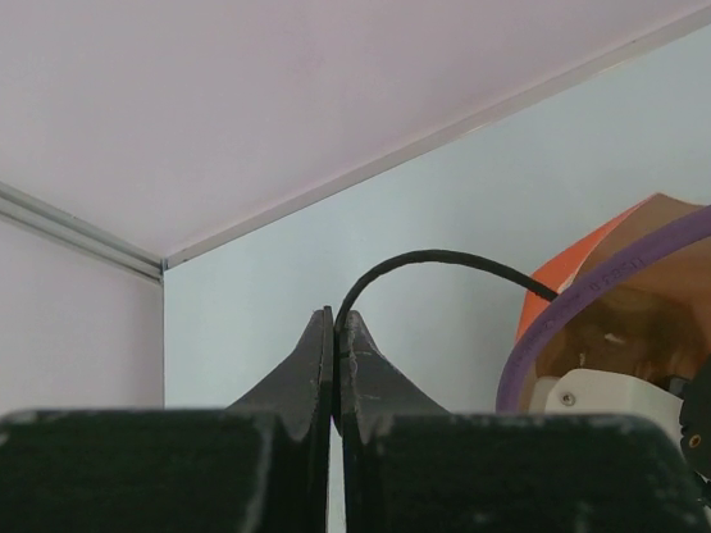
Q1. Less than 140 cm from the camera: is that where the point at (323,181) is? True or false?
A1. true

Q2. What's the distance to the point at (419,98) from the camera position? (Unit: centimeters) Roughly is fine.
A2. It's 58 cm away.

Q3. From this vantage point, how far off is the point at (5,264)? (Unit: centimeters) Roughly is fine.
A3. It's 58 cm away.

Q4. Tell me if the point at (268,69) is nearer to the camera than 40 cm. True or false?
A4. false

